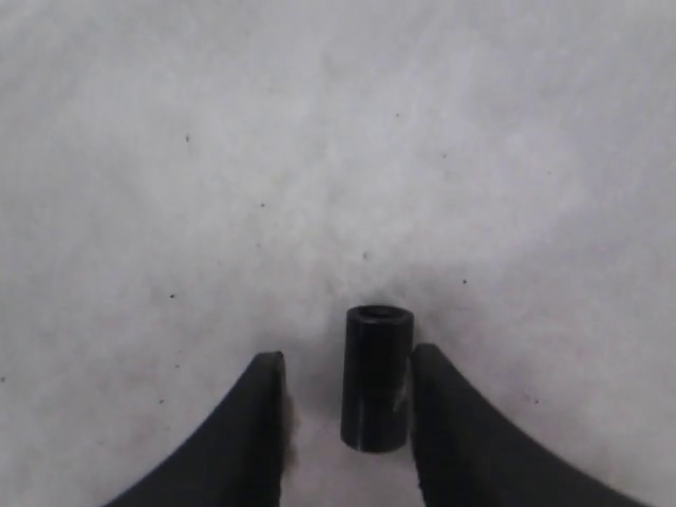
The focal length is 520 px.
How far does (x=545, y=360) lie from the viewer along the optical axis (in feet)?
0.424

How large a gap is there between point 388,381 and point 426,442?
0.087 feet

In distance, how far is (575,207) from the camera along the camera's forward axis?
0.415ft

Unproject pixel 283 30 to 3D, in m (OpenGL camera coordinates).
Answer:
(-0.014, 0.050, -0.129)

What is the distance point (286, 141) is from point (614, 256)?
3.35 inches

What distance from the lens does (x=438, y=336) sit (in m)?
0.131

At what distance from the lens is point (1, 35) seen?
13.2cm

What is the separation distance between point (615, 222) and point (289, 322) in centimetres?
8.3

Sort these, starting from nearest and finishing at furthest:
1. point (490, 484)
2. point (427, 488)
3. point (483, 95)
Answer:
point (490, 484) < point (427, 488) < point (483, 95)

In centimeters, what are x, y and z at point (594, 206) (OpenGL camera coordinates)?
(6.2, 0.6, -12.6)

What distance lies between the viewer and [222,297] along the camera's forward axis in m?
0.133

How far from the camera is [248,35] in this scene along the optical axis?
0.424 feet

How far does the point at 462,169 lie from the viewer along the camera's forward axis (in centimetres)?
12.8

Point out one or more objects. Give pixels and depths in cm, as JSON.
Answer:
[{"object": "black sleeve", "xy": [375, 391], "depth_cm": 11.4}]

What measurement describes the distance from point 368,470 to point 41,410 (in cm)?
8.7

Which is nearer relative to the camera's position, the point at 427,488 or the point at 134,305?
the point at 427,488

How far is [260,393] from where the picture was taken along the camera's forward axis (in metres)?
0.095

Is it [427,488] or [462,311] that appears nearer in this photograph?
[427,488]
